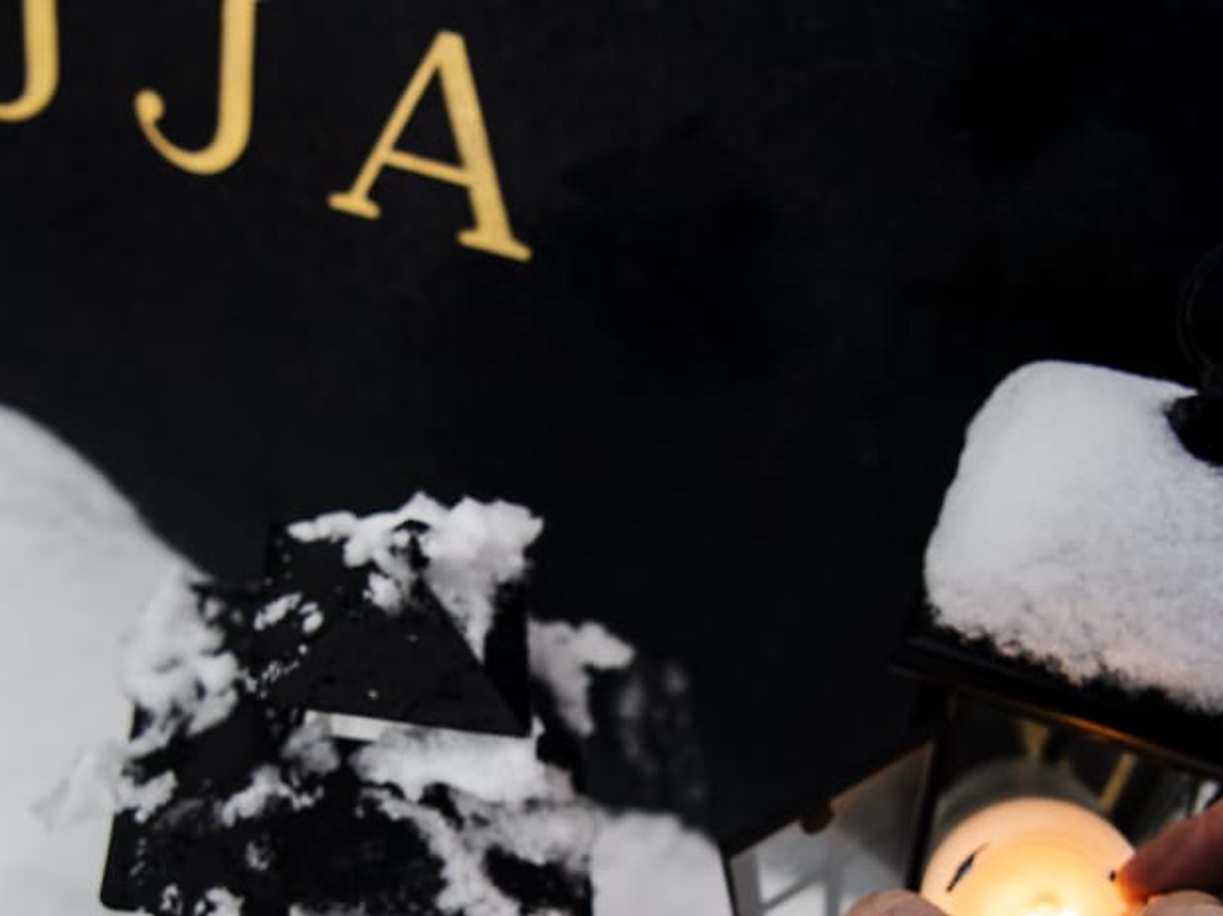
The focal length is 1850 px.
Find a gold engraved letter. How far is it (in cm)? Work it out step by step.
Position in the image: (448, 173)
Edges: (436, 34), (468, 248)
Span in the image = sqrt((468 - 436)^2 + (248 - 34)^2) = 216 px
Physical span ≈ 7.5 cm
Depth = focal length * physical span / span in the image = 1850 * 7.5 / 216 = 64.2 cm
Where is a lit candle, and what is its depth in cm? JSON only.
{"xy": [1041, 889], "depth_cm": 51.8}
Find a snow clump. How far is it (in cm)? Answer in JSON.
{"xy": [1125, 543], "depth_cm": 48.6}
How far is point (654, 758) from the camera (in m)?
0.813
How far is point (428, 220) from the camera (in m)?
0.664
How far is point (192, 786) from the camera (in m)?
0.531
